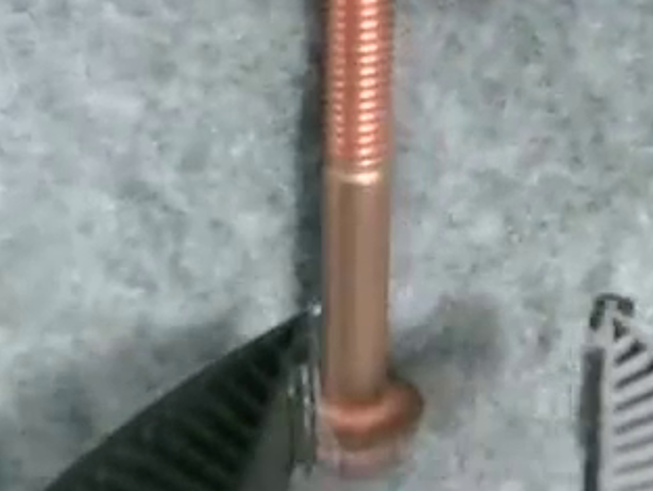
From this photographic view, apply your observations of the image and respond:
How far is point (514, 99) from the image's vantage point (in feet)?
0.43

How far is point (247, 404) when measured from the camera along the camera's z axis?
108mm

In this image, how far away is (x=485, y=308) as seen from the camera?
14.7 centimetres

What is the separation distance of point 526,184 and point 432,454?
0.05m

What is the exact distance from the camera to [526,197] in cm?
13.8

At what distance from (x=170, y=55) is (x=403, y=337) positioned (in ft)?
0.19

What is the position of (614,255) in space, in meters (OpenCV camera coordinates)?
(0.044, 0.002, 0.143)

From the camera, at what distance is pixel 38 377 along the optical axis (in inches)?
5.87

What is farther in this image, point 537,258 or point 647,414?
point 537,258

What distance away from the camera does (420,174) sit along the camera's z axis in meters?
0.14

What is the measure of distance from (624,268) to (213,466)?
0.08 metres

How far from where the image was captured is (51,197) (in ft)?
0.44

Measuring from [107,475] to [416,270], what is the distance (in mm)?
61

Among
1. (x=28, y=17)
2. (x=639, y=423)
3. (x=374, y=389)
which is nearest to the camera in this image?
(x=639, y=423)

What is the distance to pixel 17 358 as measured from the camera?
0.15m

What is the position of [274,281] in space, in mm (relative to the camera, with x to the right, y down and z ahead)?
(-8, 5, 143)

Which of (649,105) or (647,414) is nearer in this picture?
(647,414)

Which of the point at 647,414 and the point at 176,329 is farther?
the point at 176,329

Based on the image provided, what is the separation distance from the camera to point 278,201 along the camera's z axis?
136mm

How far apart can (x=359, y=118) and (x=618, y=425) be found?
2.17 inches

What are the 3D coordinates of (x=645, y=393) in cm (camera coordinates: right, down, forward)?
(2.9, 1.4, 8.7)

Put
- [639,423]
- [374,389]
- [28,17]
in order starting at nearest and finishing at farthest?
[639,423], [28,17], [374,389]

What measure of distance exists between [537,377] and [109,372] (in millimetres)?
68
